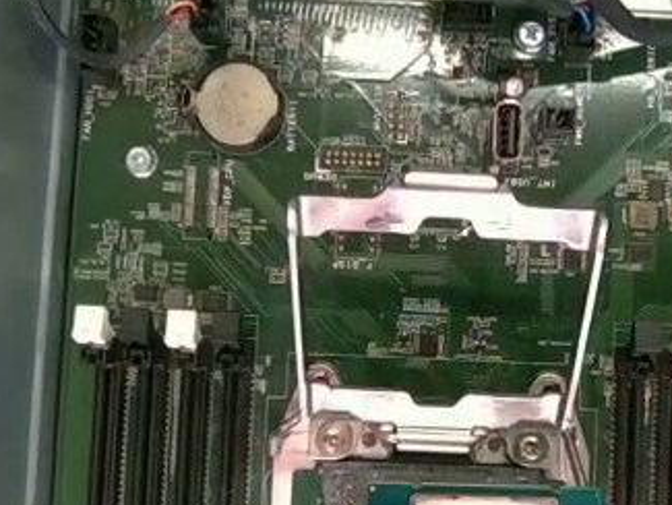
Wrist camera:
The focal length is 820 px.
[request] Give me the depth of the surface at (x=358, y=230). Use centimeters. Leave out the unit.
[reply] 20.3
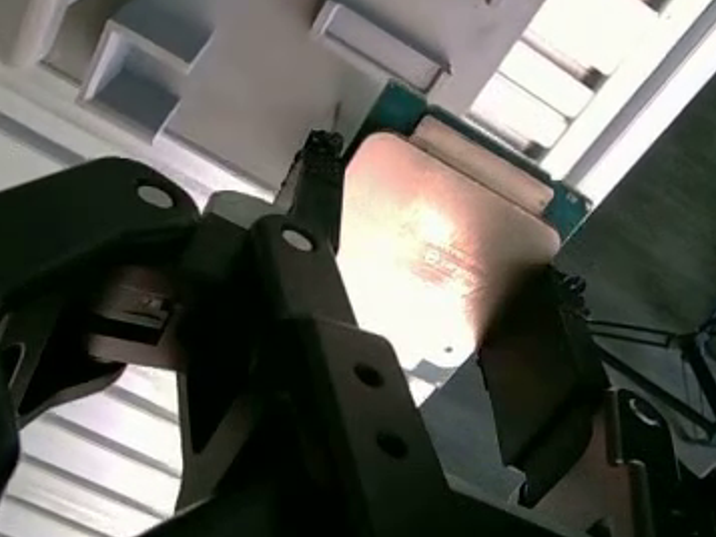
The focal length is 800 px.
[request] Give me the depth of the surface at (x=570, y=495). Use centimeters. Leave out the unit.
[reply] 11.1
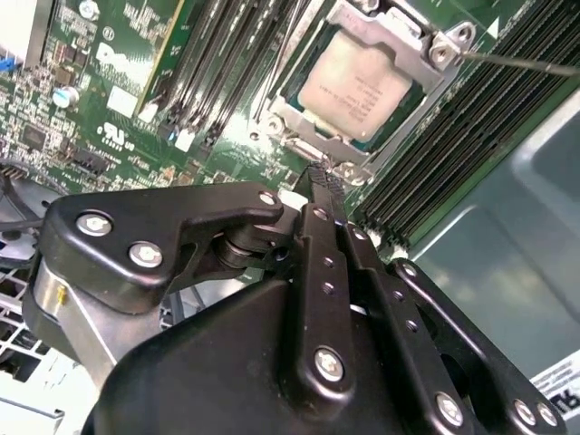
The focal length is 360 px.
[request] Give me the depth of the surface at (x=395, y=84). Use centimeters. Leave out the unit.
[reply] 16.7
